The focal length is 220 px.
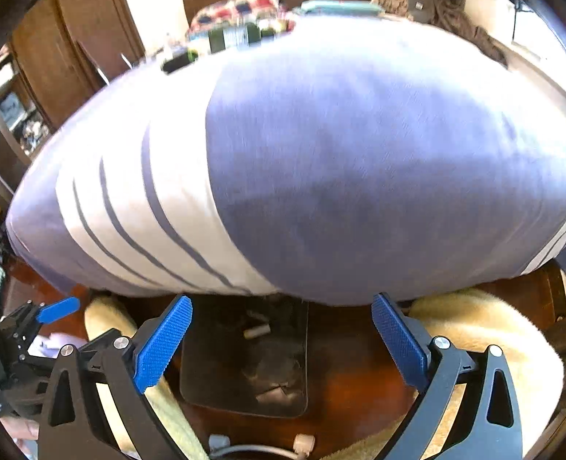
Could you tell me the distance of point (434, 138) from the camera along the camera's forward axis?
100 millimetres

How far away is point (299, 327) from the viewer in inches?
19.25

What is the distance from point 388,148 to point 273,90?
7.5 cm

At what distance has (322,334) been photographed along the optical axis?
0.479 metres

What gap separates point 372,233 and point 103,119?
1.069 feet

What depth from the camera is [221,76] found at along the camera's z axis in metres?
0.136

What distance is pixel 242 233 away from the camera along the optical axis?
14.3 cm

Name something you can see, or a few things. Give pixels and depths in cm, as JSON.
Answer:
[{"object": "dark rectangular tray", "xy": [244, 377], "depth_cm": 43.4}, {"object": "large purple-and-white striped pillow", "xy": [317, 176], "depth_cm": 11.7}]

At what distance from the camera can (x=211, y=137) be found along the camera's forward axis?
4.70 inches

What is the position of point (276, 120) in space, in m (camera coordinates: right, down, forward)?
(-0.003, -0.061, 0.114)

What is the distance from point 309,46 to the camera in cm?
15.1

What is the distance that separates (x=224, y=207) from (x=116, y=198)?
94 mm

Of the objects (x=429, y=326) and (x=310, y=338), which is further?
(x=310, y=338)

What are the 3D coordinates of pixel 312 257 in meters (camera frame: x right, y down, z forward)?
(0.021, 0.019, 0.156)

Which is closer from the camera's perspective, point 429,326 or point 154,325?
point 154,325

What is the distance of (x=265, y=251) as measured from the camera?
15.7 centimetres

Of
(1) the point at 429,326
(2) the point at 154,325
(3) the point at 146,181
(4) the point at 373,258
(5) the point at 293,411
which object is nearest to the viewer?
(2) the point at 154,325

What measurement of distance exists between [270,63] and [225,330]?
21.22 inches
